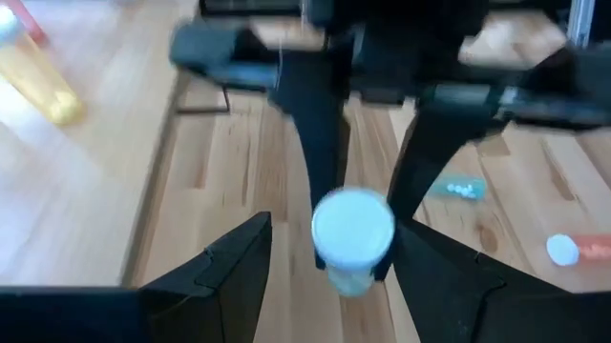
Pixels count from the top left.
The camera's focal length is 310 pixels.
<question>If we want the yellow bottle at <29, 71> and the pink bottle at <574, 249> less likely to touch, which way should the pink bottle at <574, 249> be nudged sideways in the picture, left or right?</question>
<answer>Right.</answer>
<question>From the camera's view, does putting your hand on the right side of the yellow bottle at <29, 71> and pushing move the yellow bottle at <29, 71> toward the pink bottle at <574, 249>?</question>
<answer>No.</answer>
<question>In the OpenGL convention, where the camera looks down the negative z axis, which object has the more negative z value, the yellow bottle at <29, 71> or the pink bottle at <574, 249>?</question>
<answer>The pink bottle.</answer>
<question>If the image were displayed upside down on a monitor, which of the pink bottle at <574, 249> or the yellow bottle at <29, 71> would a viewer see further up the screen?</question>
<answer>The pink bottle.</answer>
